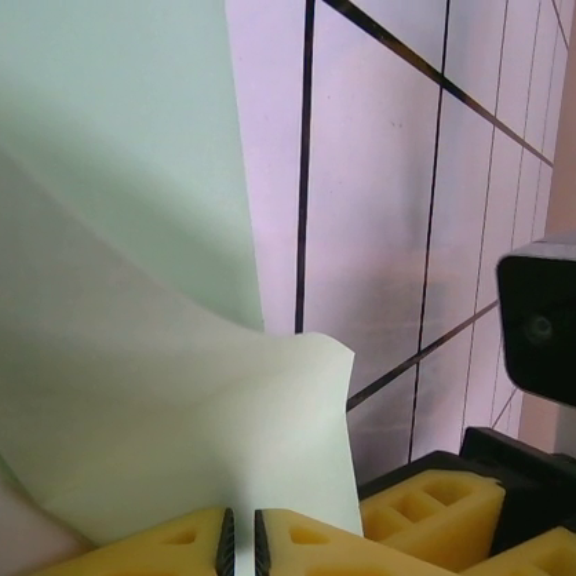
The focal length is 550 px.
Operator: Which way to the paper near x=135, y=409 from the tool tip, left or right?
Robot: left
